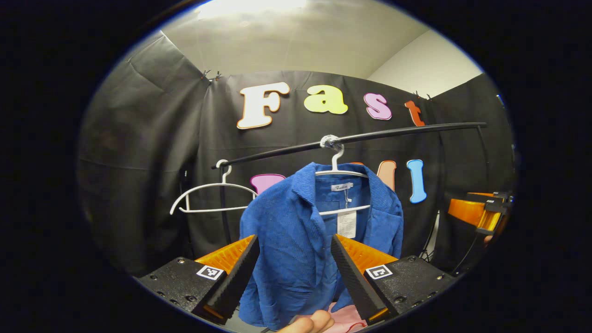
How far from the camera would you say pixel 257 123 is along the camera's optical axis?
649 millimetres

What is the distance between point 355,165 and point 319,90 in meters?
0.614

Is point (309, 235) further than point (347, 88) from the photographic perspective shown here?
No

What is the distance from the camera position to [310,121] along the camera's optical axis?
673mm

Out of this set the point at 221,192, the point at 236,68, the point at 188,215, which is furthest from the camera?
the point at 236,68

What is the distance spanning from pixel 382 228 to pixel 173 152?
74.5 cm

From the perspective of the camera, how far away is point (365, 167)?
0.973 ft

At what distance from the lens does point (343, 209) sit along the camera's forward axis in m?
0.289

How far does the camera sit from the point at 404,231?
24.81 inches

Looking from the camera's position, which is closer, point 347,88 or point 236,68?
point 347,88

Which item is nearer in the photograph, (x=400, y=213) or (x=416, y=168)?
(x=400, y=213)

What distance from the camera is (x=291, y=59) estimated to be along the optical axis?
137.8 cm

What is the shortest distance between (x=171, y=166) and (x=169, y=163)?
18 millimetres

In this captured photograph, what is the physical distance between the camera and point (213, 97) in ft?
2.240

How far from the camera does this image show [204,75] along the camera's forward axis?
2.093ft

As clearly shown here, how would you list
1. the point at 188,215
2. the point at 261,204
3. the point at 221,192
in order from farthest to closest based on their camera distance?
the point at 188,215
the point at 221,192
the point at 261,204

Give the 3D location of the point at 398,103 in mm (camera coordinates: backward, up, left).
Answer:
(-779, 512, -725)

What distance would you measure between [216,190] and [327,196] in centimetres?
52.3

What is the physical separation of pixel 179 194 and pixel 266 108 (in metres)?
0.599

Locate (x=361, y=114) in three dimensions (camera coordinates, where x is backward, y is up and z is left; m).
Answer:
(-0.713, 0.327, -0.356)

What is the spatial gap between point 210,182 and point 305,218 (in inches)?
21.31

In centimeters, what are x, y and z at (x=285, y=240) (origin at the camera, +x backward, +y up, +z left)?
(-24.0, -15.4, 1.8)

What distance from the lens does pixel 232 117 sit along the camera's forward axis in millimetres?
664
